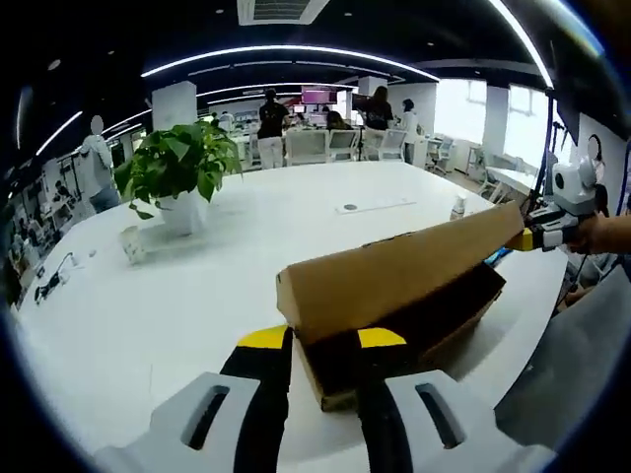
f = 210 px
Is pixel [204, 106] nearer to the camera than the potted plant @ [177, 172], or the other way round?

I'd say the potted plant @ [177, 172].

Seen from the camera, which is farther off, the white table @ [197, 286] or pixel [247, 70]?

Pixel [247, 70], it's more distant.

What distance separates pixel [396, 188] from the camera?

Depth: 0.78 metres.

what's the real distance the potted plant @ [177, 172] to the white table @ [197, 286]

That's roughly 0.25 metres.

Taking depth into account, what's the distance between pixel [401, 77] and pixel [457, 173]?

Best guess: 3.51 metres.

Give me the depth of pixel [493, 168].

I'd estimate 1.68 metres.

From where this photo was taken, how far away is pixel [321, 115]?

Looks like 3.12 metres.

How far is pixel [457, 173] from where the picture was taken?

Around 4.16 metres.

